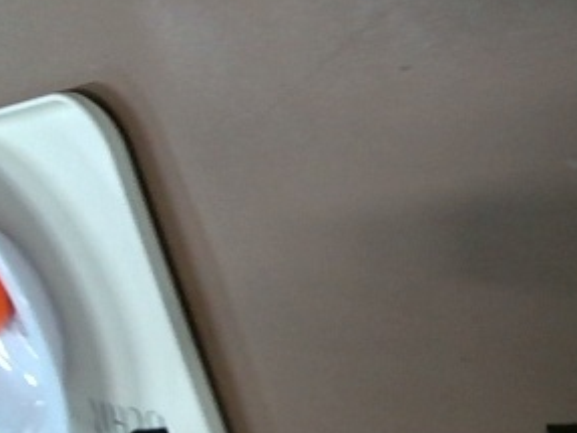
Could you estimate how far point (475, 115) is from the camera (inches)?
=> It's about 9.3 inches away.
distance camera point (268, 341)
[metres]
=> Somewhere near 0.361 metres.
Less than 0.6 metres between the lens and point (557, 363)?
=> Yep.
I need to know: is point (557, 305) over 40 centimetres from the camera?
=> Nope.
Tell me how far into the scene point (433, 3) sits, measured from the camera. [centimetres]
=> It's roughly 23.3 centimetres from the lens.
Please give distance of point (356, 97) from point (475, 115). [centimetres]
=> About 4.8 centimetres apart.
